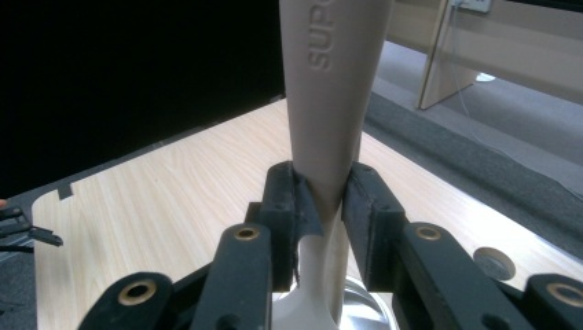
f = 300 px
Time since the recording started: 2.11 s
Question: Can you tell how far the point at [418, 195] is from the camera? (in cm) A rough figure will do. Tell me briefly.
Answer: The point at [418, 195] sits about 49 cm away.

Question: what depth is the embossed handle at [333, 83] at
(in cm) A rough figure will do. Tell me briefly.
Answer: It's 7 cm away.

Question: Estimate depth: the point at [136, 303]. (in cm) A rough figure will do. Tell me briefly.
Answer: Roughly 6 cm from the viewpoint.

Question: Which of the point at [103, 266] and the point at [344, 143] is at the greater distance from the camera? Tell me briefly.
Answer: The point at [103, 266] is further.

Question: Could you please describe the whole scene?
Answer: A dark gripper holds a utensil by its pale handle, which has raised lettering on it. Below is a light wood-grain table with a shiny metal item partly hidden behind the gripper. A large black area fills the upper left, and grey flooring is visible beyond the table.

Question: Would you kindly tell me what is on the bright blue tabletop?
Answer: The tabletop is actually a light wood colour rather than bright blue, and a shiny metal item is on it.

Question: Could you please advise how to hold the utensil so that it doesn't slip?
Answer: Grip its handle firmly.

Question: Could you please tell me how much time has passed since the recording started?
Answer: 2.11 s

